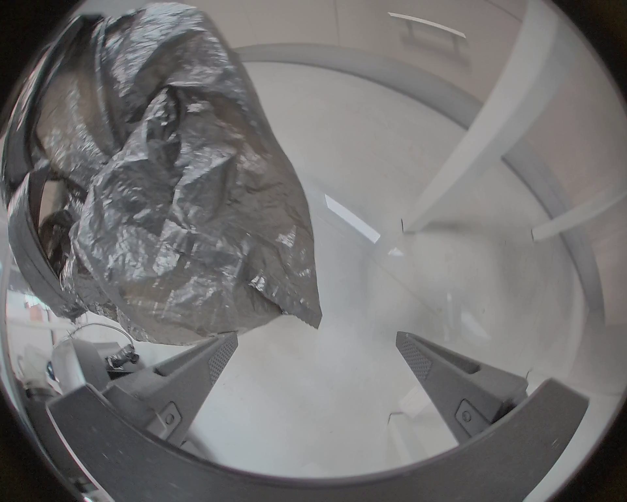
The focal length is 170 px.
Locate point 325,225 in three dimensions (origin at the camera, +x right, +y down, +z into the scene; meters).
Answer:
(0.019, -0.045, 0.289)

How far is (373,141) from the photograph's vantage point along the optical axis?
0.31 m

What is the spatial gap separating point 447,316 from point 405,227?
0.17 m

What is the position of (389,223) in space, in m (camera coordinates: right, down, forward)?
(0.128, -0.048, 0.274)

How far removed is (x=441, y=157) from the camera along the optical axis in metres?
0.28

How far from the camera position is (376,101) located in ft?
1.11

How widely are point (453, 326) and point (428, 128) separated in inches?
16.95

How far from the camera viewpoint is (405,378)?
0.711ft

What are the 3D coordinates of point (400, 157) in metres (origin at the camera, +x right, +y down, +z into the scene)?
(0.175, -0.192, 0.297)

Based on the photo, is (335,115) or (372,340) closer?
(372,340)

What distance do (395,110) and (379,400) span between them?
0.62 metres

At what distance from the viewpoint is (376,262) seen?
10.40 inches

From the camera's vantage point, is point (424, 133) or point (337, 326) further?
point (424, 133)

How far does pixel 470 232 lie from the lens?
9.80 inches

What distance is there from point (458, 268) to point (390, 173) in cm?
21.4

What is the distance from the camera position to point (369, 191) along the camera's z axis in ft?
0.95

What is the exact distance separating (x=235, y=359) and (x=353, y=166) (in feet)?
1.39

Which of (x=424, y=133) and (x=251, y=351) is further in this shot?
(x=424, y=133)

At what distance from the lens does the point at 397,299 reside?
0.25 m

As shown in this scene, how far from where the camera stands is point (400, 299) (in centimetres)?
24.7

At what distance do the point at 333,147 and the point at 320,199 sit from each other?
12.7 cm
